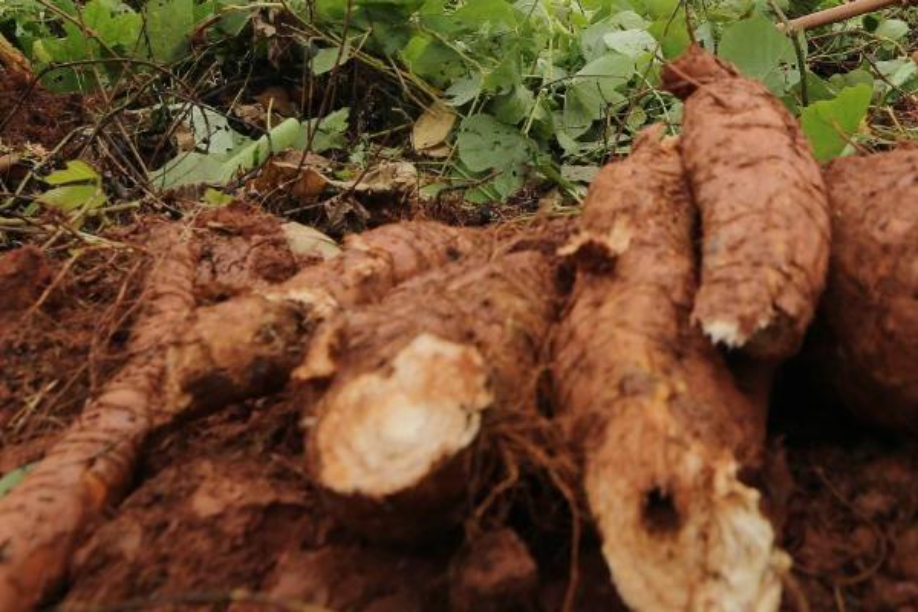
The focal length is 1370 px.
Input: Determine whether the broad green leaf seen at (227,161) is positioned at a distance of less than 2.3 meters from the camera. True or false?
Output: true
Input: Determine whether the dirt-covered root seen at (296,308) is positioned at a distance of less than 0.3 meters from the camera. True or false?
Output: false
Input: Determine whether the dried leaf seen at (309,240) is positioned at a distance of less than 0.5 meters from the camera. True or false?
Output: false
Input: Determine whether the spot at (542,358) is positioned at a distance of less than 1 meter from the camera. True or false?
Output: true
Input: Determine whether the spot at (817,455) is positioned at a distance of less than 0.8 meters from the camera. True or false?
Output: true
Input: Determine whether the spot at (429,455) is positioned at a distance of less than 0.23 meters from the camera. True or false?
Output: false
